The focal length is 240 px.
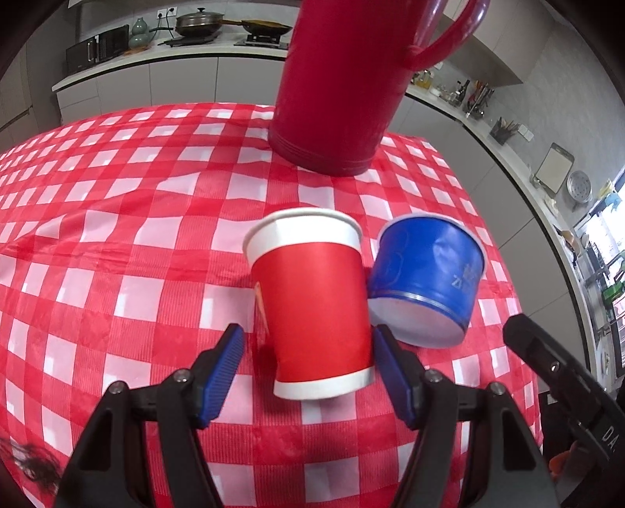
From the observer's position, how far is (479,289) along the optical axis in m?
0.213

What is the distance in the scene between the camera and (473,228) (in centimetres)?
27.6

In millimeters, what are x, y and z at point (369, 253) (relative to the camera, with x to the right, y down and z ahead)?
(48, -1, 195)

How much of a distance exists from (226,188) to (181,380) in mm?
164

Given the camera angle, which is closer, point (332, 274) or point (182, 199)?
point (332, 274)

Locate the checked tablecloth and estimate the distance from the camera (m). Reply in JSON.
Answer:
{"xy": [116, 234], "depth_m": 0.141}

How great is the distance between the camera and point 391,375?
0.085 meters

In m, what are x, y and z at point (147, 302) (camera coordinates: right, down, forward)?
(-0.106, 0.030, 0.124)

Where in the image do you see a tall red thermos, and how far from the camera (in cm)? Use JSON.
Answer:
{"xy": [339, 81], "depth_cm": 16.5}

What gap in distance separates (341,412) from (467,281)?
0.106 metres

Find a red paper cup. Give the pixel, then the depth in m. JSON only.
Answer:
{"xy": [312, 301], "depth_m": 0.095}

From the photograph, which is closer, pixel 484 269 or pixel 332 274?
pixel 332 274

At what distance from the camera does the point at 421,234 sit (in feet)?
0.396

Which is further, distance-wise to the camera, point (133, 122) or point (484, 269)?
point (133, 122)

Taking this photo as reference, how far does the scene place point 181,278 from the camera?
14.0 cm

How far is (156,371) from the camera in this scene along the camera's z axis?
0.345 feet

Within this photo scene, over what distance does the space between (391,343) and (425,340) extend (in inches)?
2.31

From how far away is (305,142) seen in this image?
0.720ft

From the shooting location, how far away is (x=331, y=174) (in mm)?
241

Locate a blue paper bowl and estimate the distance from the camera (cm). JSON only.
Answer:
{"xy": [425, 273], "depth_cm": 11.0}

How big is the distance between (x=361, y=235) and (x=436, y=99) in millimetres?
1960
